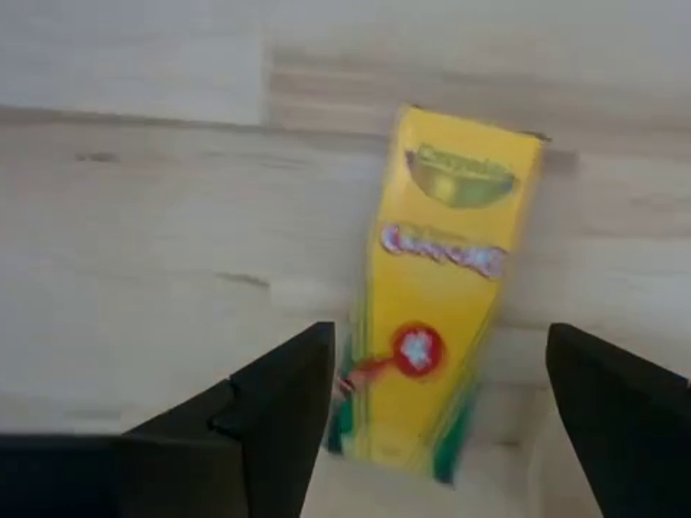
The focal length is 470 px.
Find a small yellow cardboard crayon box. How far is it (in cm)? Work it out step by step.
Pixel: (434, 288)
Edge pixels: (390, 466), (473, 122)
Span in pixels = sqrt((473 - 390)^2 + (466 - 122)^2) = 354 px
True span ≈ 9.3 cm
Distance from the camera = focal length * true span / span in pixels = 470 * 9.3 / 354 = 12.3 cm
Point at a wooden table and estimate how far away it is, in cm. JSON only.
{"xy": [110, 245], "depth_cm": 13.8}
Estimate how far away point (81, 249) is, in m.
0.138
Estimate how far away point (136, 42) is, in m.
0.133
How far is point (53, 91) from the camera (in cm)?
13.6
